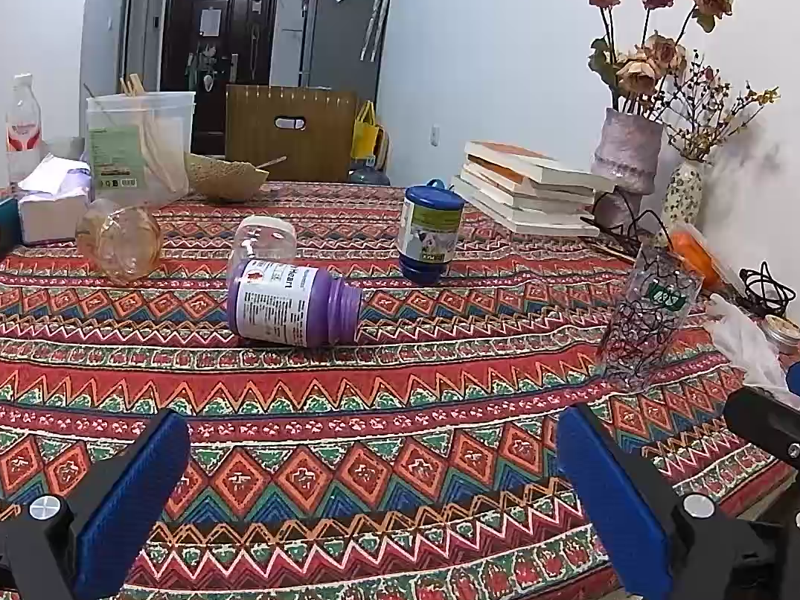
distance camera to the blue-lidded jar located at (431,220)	451 mm
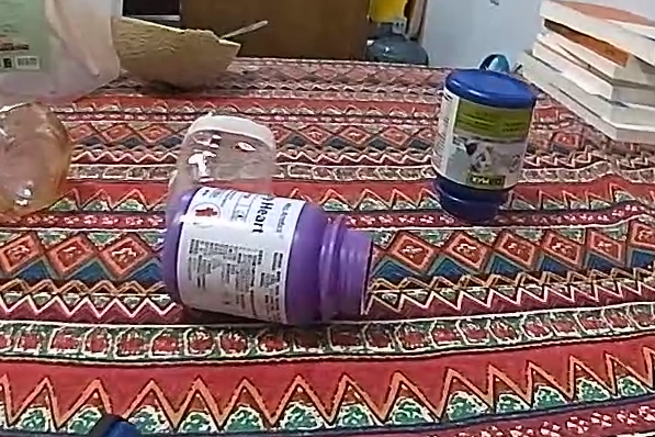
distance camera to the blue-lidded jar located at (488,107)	423 mm
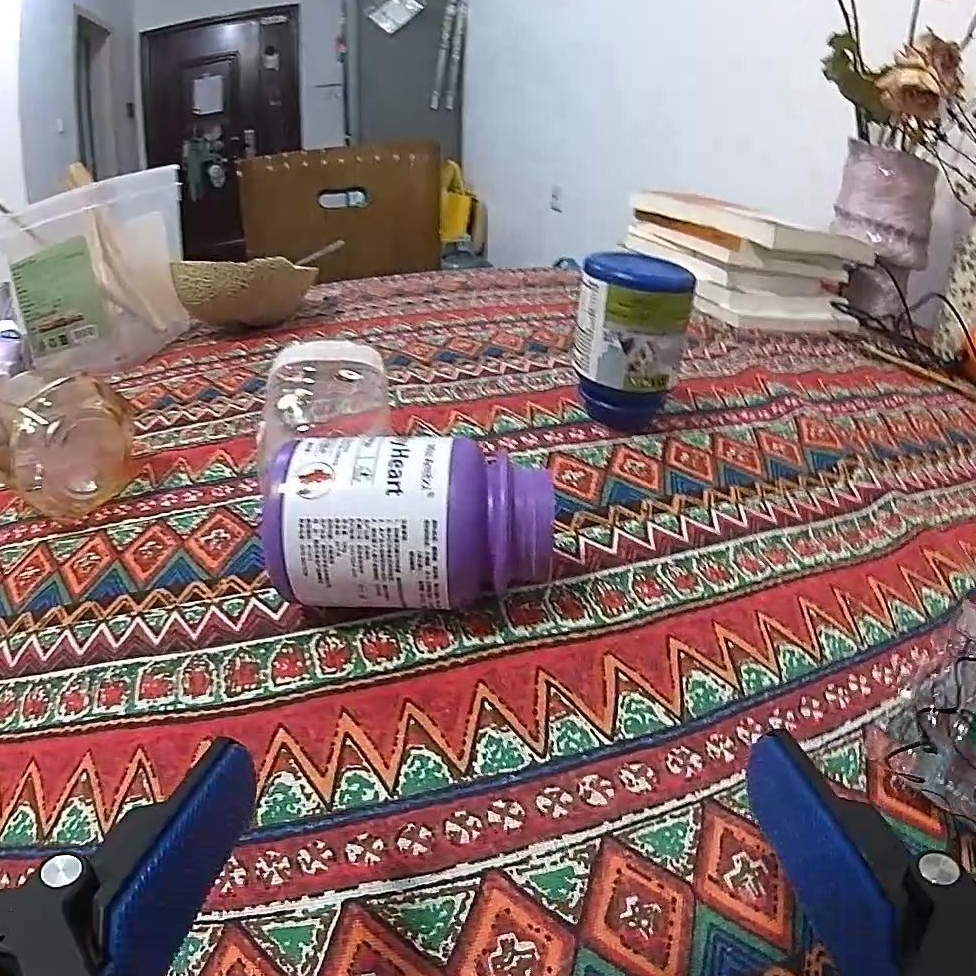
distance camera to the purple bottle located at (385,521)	192 mm
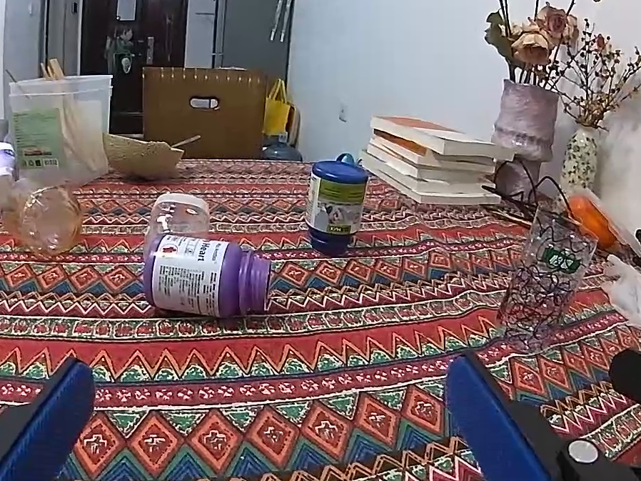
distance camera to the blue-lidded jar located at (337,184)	451 mm
